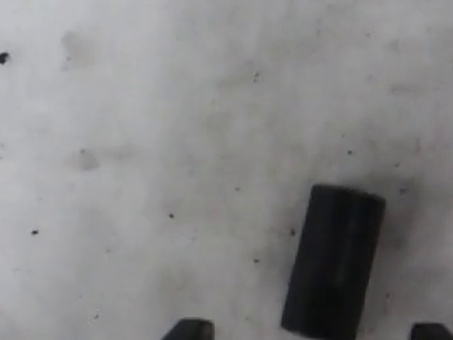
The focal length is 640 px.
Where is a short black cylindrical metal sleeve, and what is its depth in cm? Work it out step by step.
Pixel: (335, 264)
Endpoints: (316, 339), (350, 189)
Apparent span = √((350 − 316)² + (339 − 189)²) = 154 px
True span ≈ 3.4 cm
Depth = focal length × true span / apparent span = 640 × 3.4 / 154 = 14.1 cm
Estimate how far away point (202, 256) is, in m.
0.159
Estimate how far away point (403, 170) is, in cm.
15.2
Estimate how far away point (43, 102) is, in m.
0.172
